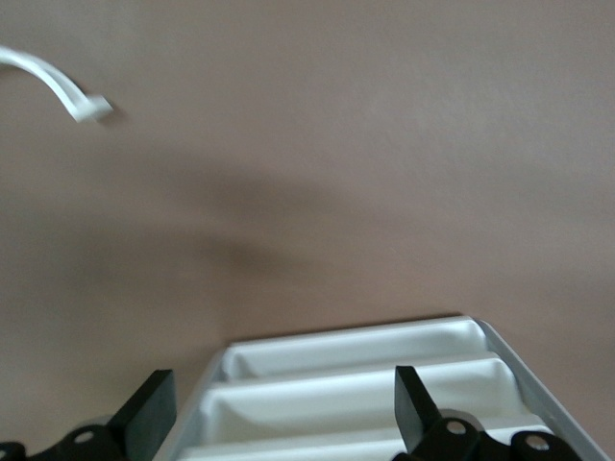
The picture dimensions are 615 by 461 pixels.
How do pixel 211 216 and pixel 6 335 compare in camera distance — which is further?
pixel 6 335

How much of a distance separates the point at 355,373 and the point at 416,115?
23.5 centimetres

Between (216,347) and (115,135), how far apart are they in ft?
0.787

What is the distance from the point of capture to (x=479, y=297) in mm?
379

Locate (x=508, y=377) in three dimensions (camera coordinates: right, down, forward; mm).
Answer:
(155, 112, 289)

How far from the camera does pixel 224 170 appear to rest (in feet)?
1.177

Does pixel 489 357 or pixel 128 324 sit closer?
pixel 489 357

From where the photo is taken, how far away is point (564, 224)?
1.169 feet

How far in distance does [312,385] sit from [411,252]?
158mm

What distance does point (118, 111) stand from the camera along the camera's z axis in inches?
13.74

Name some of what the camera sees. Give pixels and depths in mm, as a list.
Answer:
- drawer fronts [356, 384]: 317 mm

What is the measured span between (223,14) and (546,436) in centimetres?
36.3

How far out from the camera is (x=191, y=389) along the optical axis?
0.423 metres

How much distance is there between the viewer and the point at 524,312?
381 millimetres

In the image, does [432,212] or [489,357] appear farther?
[432,212]

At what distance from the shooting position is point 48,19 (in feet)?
1.087

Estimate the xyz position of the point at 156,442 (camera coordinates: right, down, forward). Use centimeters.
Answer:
(-5.5, 7.4, 13.2)

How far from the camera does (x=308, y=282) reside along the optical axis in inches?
15.11
